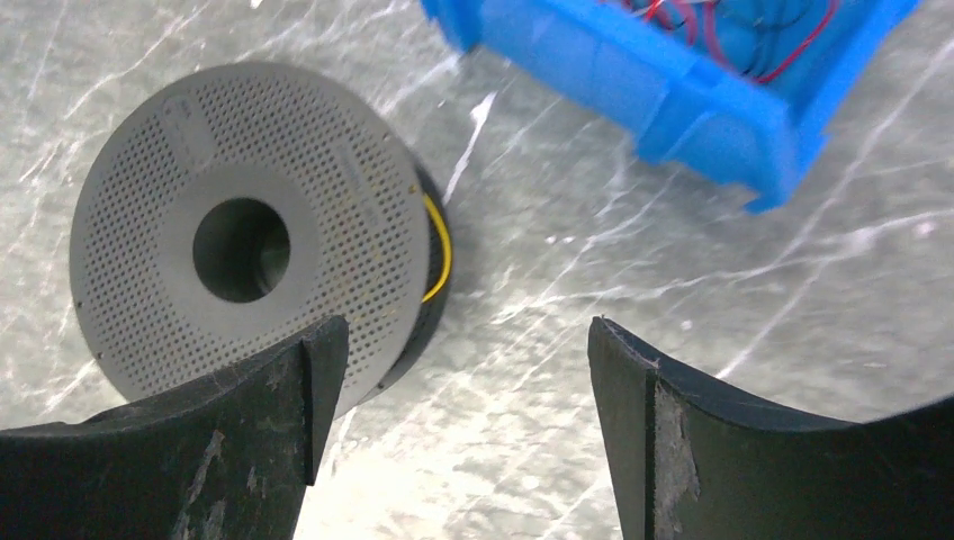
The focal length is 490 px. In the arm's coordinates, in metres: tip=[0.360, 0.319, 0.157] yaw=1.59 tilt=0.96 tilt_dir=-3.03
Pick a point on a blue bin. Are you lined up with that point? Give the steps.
Blue bin: pixel (717, 123)
Where the gripper would land if lowered vertically: (508, 318)
Offset right in the image ~ 0.096 m
Offset up in the image ~ 0.084 m
Image right, in the arm's axes = (cos(yaw), sin(yaw)) = (cos(1.59), sin(1.59)) = (-0.019, 1.000)
Image up, in the arm's axes = (-sin(yaw), cos(yaw)) = (-1.000, -0.019)
Move = offset right * image right + offset up * image up = 0.096 * (-0.019, 1.000) + 0.084 * (-1.000, -0.019) = (-0.086, 0.094) m
Goal = tip + move = (0.360, 0.319) + (-0.086, 0.094) = (0.274, 0.413) m
Length of the move = sqrt((-0.086)**2 + 0.094**2) = 0.127 m
Lined up (within 0.02 m)? 0.127 >= 0.02, so no
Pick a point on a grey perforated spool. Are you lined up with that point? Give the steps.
Grey perforated spool: pixel (253, 171)
Where the gripper would land if lowered vertically: (508, 318)
Offset right in the image ~ -0.127 m
Offset up in the image ~ 0.076 m
Image right, in the arm's axes = (cos(yaw), sin(yaw)) = (cos(1.59), sin(1.59)) = (-0.019, 1.000)
Image up, in the arm's axes = (-sin(yaw), cos(yaw)) = (-1.000, -0.019)
Move = offset right * image right + offset up * image up = -0.127 * (-0.019, 1.000) + 0.076 * (-1.000, -0.019) = (-0.074, -0.128) m
Goal = tip + move = (0.360, 0.319) + (-0.074, -0.128) = (0.286, 0.191) m
Length of the move = sqrt((-0.074)**2 + (-0.128)**2) = 0.148 m
Lined up (within 0.02 m)? 0.148 >= 0.02, so no
